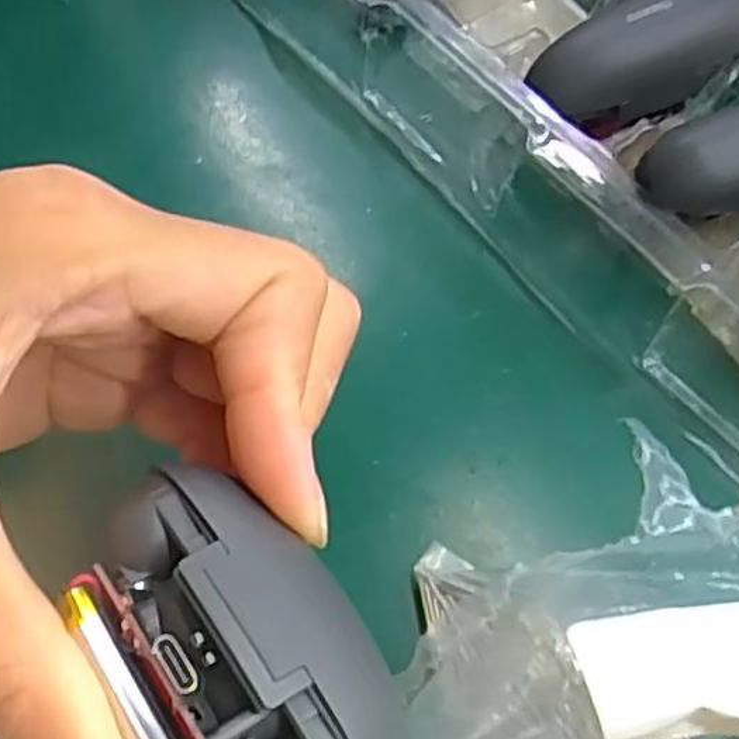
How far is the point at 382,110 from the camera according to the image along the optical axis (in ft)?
0.902

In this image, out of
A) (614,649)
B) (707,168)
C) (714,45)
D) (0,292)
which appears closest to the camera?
(0,292)

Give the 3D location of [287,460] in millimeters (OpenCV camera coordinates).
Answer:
(-13, 15, 140)

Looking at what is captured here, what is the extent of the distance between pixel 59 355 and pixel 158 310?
0.135 feet

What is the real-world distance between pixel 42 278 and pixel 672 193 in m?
0.166

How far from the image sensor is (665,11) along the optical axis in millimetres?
247

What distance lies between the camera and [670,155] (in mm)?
230

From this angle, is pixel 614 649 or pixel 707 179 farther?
pixel 707 179

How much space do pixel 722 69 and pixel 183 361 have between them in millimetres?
178

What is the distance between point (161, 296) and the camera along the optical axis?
13.9cm

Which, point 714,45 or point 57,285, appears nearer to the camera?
point 57,285

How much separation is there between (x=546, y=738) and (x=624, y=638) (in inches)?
0.87

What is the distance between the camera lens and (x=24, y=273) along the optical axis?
134 millimetres

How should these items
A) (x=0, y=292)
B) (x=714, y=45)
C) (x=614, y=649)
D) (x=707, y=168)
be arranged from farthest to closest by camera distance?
(x=714, y=45)
(x=707, y=168)
(x=614, y=649)
(x=0, y=292)

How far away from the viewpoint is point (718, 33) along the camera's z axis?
0.833 ft

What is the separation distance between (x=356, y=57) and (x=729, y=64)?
0.108m

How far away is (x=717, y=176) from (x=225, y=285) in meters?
0.148

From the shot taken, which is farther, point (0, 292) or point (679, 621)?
point (679, 621)

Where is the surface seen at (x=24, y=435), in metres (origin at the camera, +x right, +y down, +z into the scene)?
(-0.074, 0.014, 0.186)

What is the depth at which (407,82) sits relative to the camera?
285 mm

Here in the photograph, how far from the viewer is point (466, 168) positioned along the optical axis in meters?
0.264

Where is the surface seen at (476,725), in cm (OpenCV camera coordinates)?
(1.9, 6.4, 16.0)

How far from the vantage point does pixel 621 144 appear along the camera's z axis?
0.801 feet
